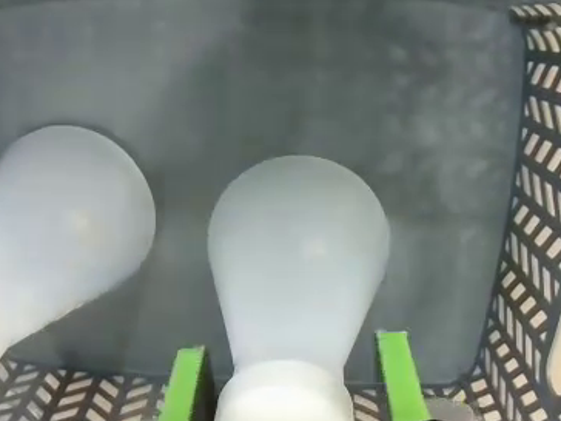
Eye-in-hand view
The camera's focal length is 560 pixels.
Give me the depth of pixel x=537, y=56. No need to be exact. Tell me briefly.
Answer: The distance from the camera to pixel x=537, y=56 is 22 centimetres.
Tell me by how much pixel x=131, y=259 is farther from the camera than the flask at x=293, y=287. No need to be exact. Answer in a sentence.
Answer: Pixel x=131, y=259 is more remote from the camera than the flask at x=293, y=287 by 7 centimetres.
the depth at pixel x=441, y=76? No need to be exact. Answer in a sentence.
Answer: In this image, the depth of pixel x=441, y=76 is roughly 24 centimetres.
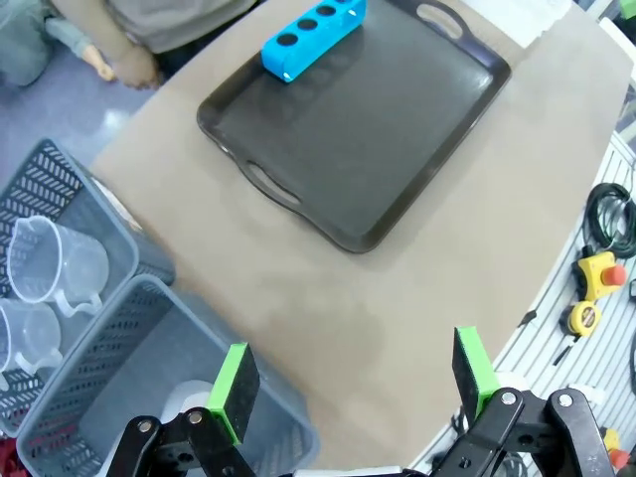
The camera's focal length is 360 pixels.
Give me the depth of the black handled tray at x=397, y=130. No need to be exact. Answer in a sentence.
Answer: The distance from the camera to the black handled tray at x=397, y=130 is 46 centimetres.
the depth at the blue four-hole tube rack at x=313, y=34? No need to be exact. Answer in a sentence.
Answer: In this image, the depth of the blue four-hole tube rack at x=313, y=34 is roughly 41 centimetres.
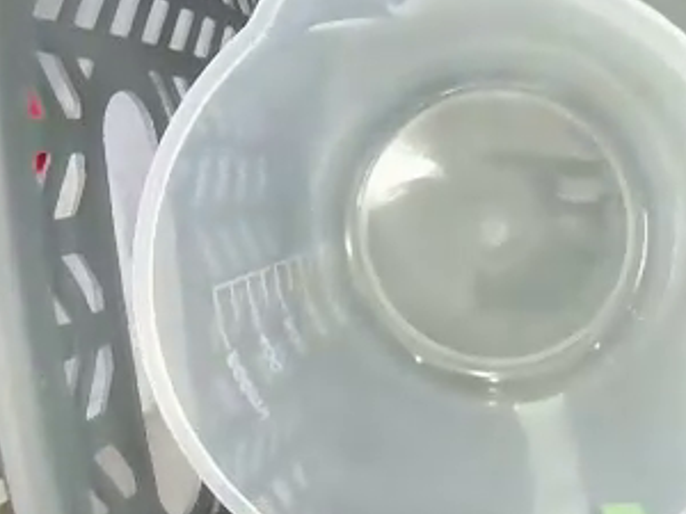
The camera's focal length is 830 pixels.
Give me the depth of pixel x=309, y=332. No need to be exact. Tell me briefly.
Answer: The distance from the camera to pixel x=309, y=332 is 18 centimetres.
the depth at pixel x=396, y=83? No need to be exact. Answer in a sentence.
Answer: In this image, the depth of pixel x=396, y=83 is roughly 17 centimetres.
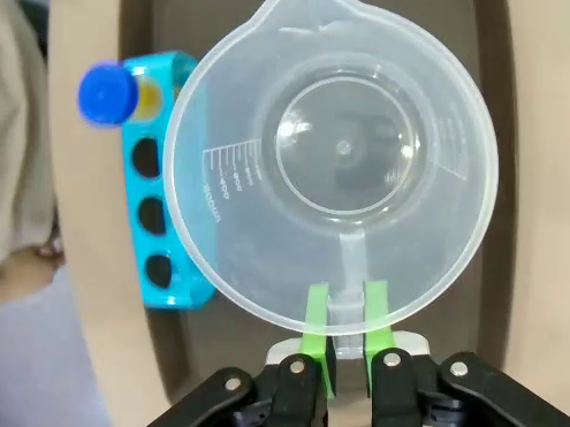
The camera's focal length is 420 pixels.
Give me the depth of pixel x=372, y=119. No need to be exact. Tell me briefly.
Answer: The distance from the camera to pixel x=372, y=119 is 19 centimetres.
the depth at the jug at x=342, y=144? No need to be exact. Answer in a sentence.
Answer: In this image, the depth of the jug at x=342, y=144 is roughly 20 centimetres.
